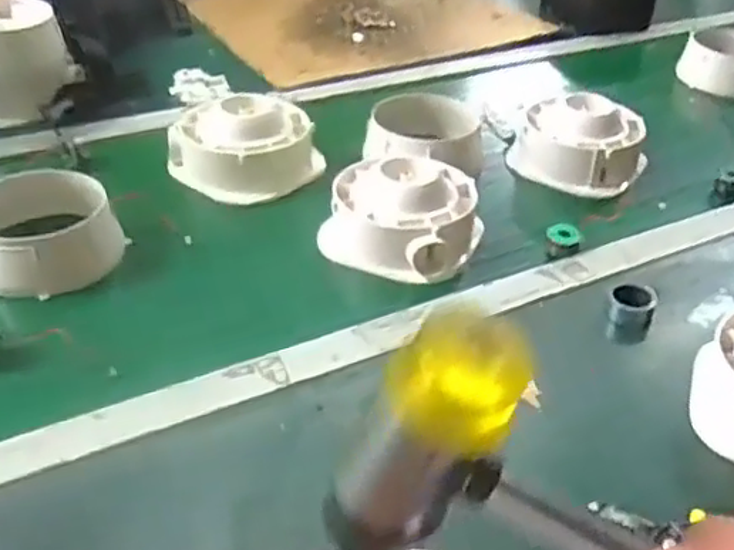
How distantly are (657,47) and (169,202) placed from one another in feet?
2.595

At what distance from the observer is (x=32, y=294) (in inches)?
26.25

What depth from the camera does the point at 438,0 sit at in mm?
1224

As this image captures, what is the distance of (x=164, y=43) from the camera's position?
105.1cm

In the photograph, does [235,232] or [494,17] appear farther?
[494,17]

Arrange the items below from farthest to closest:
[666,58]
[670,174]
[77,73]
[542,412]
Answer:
[666,58] → [670,174] → [77,73] → [542,412]

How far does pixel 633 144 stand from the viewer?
0.837 m

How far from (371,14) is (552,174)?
469 mm

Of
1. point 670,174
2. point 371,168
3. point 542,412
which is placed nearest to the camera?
point 542,412

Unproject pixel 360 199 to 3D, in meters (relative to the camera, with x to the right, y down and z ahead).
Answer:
(-0.005, -0.065, 0.710)

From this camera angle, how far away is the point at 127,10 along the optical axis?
1.074 m

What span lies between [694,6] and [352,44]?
27.62 inches

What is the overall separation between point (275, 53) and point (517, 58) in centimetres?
32.3

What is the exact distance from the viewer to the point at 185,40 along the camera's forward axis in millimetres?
1057

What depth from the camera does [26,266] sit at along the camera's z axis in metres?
0.655

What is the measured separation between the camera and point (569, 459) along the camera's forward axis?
1.809ft

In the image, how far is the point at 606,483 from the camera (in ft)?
1.744

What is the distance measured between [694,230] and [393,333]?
1.041ft

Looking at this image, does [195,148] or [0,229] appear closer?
[0,229]

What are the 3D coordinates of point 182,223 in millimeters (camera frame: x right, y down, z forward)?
(-168, -47, 756)

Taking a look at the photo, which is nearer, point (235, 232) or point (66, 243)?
point (66, 243)

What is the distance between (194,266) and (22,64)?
1.115 feet

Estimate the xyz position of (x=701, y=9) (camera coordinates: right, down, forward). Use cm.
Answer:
(58.3, -46.3, 140.5)
